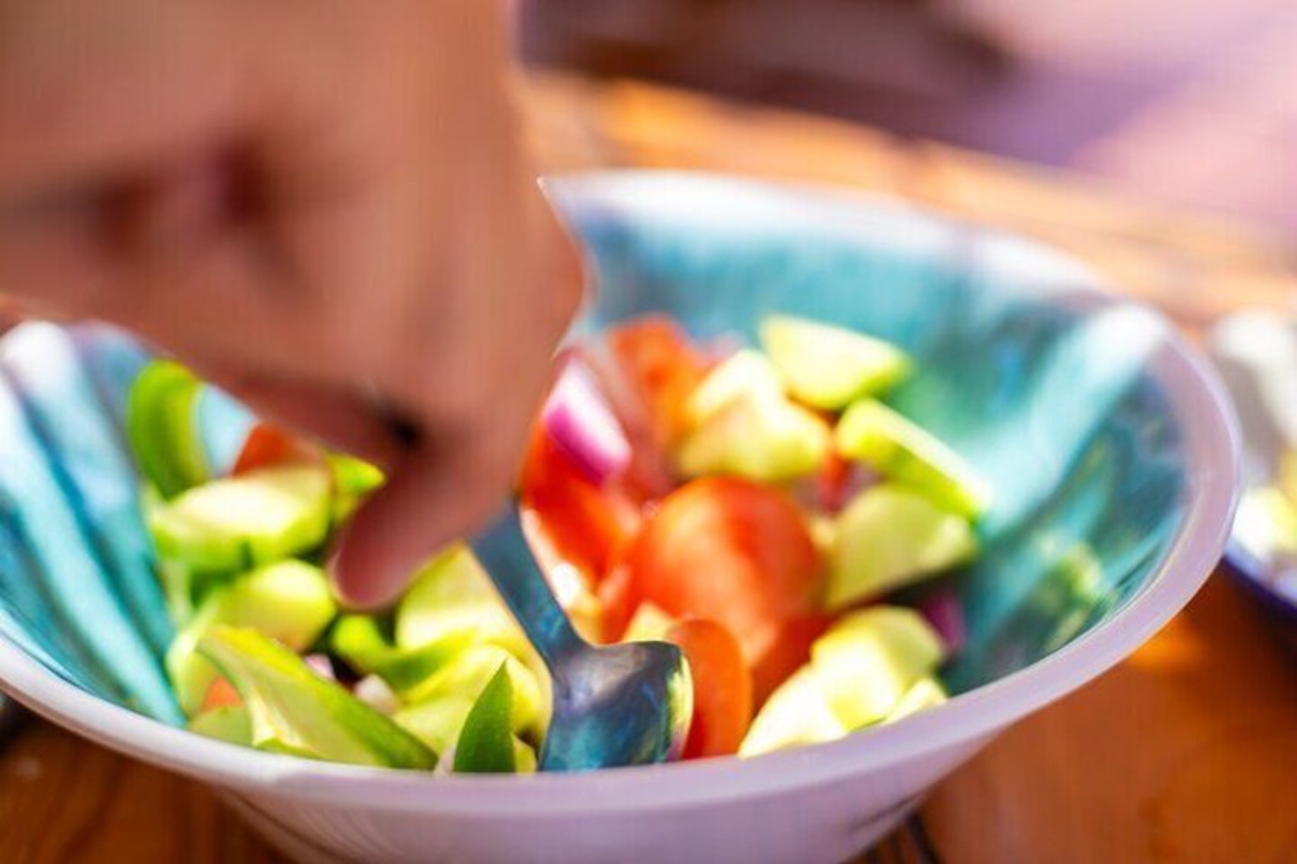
* **breadth of the chopped tomato piece at <731, 566> (millimetres):** 45
* **the chopped tomato piece at <731, 566> distance from lens (millimetres):** 533
